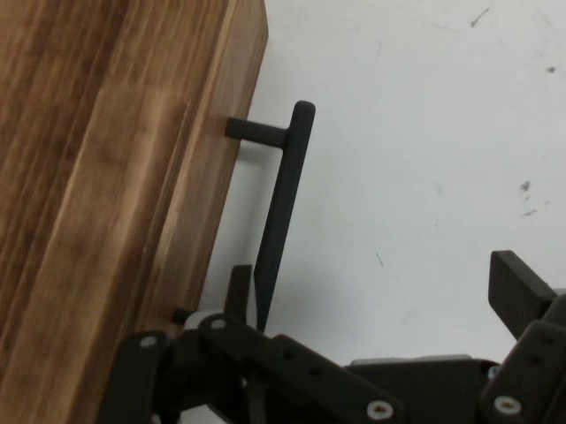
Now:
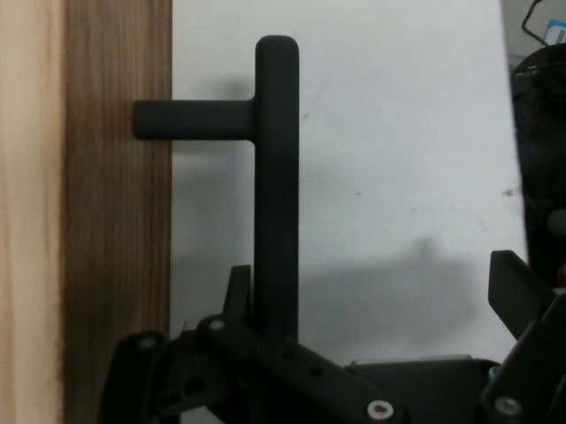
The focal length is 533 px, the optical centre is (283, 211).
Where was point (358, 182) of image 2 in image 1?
out of view
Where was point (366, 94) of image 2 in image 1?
out of view
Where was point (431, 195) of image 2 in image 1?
out of view
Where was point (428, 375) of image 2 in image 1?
on the gripper
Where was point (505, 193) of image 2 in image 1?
out of view
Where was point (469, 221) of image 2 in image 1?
out of view
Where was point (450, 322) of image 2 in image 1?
out of view
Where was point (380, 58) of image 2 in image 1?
out of view
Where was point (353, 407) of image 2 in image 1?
on the gripper
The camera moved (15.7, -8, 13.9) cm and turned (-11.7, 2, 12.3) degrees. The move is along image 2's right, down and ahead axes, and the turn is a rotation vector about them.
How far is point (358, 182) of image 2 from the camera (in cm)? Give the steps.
In image 1: out of view, so can't triangulate
Depth by eye ≈ 25.4 cm
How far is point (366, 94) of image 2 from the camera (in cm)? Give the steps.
In image 1: out of view, so can't triangulate
Depth by eye ≈ 25.4 cm
